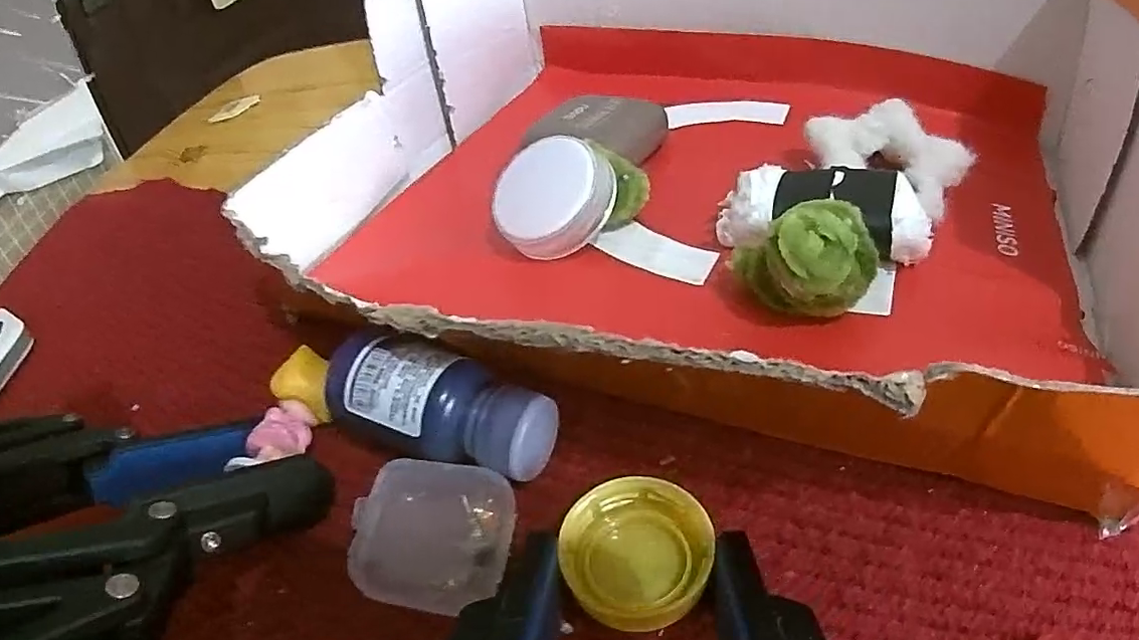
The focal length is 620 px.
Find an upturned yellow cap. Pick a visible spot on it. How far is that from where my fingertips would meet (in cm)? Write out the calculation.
Where the fingertips would meet: at (635, 564), depth ≈ 12.9 cm
Upturned yellow cap: at (637, 557), depth ≈ 12.1 cm
Ahead = object depth - fingertip depth = 12.1 - 12.9 = -0.8 cm
Right of the fingertips ≈ 0.0 cm
Down from the fingertips ≈ -0.4 cm
Straight-line distance = sqrt(ahead^2 + right^2 + down^2) = sqrt((-0.8)^2 + 0.0^2 + (-0.4)^2) = 0.9 cm
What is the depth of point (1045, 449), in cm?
9.8
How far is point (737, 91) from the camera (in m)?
0.268
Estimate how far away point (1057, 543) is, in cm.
11.9
